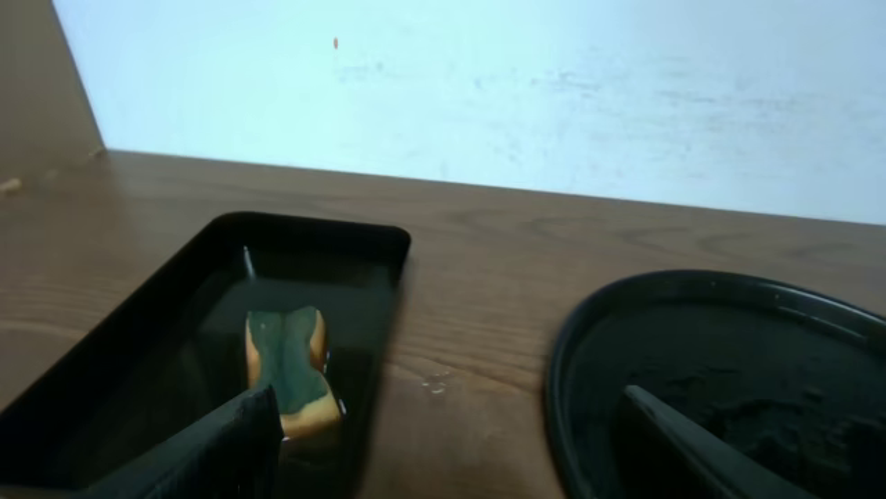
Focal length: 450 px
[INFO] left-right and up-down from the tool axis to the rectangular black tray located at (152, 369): left by 0.208 metres and down by 0.143 metres
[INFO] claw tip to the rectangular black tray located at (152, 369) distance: 0.308 metres
